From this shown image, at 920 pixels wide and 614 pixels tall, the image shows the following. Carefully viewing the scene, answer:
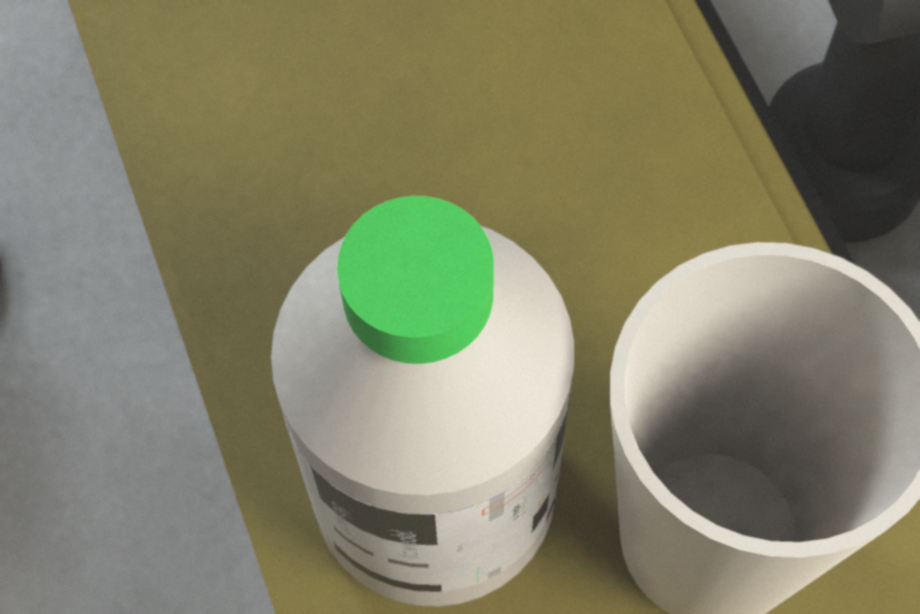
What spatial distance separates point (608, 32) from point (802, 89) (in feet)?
0.548

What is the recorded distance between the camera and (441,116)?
0.470 m

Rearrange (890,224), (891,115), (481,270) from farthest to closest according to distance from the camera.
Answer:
(890,224) > (891,115) > (481,270)

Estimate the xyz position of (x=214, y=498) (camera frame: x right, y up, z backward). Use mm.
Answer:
(-92, -72, -591)

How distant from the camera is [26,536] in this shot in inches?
23.08

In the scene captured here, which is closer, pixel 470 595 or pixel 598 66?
pixel 470 595

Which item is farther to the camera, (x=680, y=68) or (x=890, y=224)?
(x=890, y=224)

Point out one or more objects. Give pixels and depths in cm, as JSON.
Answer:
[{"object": "bottle", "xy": [426, 400], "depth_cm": 31.2}]

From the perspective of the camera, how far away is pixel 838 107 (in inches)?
22.75

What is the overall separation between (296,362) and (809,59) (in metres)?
0.405

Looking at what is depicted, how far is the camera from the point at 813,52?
2.202 ft

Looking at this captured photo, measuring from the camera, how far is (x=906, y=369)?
1.095 feet

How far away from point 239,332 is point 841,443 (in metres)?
0.169

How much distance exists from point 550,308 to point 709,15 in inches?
10.76

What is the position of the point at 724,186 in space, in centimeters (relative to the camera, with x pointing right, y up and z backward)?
(7.7, 3.5, -45.9)

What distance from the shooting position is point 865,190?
1.979 feet

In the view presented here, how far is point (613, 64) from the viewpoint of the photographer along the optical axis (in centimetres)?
47.7

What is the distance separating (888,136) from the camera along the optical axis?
0.583m
